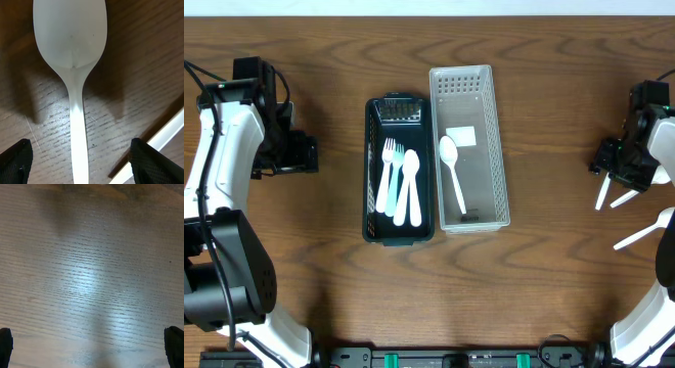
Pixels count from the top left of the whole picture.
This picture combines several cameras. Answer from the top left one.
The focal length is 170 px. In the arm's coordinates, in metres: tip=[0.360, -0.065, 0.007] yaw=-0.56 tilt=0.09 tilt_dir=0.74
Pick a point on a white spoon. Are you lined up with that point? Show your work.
White spoon: at (70, 35)
Going straight down, the gripper lands at: (77, 133)
Offset right in the image ≈ -0.003 m
Offset up in the image ≈ 0.064 m
Image right, in the arm's axes = (cos(yaw), sin(yaw)) = (cos(-0.56), sin(-0.56)) = (0.847, -0.531)
Image up, in the arm's axes = (-sin(yaw), cos(yaw)) = (0.531, 0.847)
Move = offset right × image right + offset up × image up = -0.003 × (0.847, -0.531) + 0.064 × (0.531, 0.847) = (0.031, 0.056) m
New position = tip + move = (0.360, -0.065) + (0.031, 0.056) = (0.391, -0.009) m
Distance to move = √(0.031² + 0.056²) = 0.064 m
Lined up (within 0.02 m)? 0.064 ≥ 0.02, so no
